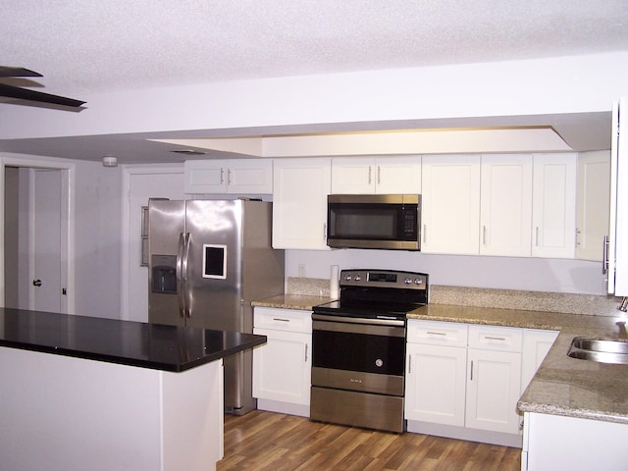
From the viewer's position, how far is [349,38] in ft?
8.14

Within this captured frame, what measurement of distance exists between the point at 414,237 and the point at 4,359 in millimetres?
2747

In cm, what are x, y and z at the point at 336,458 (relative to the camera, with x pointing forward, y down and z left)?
(412, 142, -14)

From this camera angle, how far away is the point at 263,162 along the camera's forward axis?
516cm

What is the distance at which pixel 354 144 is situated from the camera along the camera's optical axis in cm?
474

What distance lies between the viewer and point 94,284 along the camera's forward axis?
5.90m

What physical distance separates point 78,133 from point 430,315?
2568 millimetres

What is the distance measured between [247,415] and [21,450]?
1.86 m

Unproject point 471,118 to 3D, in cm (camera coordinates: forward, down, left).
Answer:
(294, -53, -71)

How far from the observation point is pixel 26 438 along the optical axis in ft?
11.4

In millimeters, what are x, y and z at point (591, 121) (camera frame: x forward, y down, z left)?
(2943, -518, -1256)

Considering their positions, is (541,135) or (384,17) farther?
(541,135)

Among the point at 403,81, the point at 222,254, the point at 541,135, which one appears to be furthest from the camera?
the point at 222,254

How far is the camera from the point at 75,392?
3.28 metres

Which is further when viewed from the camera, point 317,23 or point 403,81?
point 403,81

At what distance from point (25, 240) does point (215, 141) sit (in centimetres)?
252

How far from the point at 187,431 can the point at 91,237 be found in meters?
3.15

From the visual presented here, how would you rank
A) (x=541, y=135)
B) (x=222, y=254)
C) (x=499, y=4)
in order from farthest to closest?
(x=222, y=254) > (x=541, y=135) > (x=499, y=4)

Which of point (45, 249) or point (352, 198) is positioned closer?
point (352, 198)

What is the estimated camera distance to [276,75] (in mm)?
3195

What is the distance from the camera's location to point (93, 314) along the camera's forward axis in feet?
19.3

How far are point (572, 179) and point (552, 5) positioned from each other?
247 centimetres

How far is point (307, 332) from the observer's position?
485 centimetres
